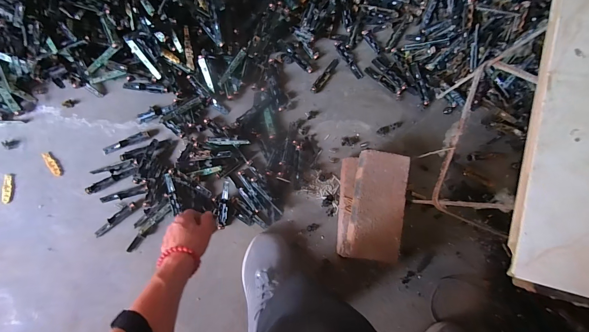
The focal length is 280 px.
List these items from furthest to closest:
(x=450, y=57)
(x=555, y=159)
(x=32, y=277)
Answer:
(x=450, y=57) → (x=32, y=277) → (x=555, y=159)

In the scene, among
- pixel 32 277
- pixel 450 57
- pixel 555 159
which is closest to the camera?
pixel 555 159

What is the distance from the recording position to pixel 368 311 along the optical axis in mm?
649

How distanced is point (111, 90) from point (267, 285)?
0.550 metres

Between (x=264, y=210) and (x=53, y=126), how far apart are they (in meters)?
0.498

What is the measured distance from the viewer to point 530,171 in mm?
244

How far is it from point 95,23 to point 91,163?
11.69 inches

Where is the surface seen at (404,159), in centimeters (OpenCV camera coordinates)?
(23.6, -1.4, 60.8)

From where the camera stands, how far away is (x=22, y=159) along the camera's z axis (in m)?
0.613

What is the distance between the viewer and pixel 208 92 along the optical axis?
64.5 cm

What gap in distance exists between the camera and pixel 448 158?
1.752 ft

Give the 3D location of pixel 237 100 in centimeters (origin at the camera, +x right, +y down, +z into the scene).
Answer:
(-13.4, -15.6, 67.4)

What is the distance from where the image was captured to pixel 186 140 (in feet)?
2.121

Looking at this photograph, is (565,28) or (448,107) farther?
(448,107)

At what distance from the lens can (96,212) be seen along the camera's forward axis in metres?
0.613

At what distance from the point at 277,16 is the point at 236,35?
103mm

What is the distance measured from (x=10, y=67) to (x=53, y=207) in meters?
0.293

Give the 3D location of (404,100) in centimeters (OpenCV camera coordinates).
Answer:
(27.6, -16.3, 71.5)

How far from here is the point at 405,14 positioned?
2.346 ft

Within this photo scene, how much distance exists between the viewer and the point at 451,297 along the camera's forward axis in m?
0.665

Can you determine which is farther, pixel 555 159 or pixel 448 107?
pixel 448 107

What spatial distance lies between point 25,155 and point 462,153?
100.8cm
